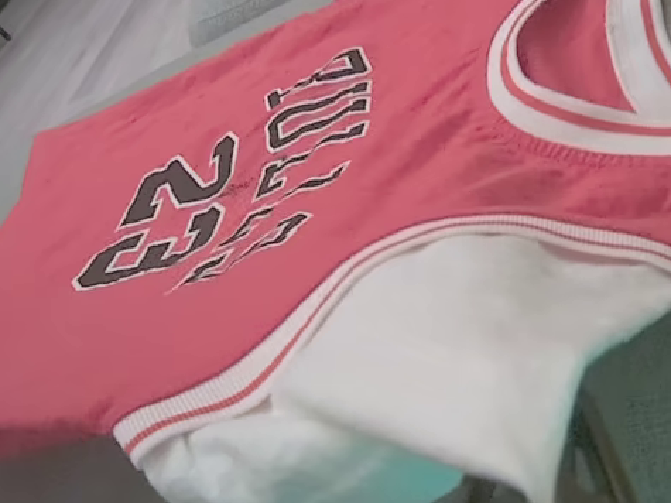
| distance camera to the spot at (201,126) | 0.42 m |
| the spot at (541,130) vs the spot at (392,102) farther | the spot at (392,102) |
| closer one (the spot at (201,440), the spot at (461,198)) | the spot at (201,440) |
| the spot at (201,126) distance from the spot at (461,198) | 0.22 m |
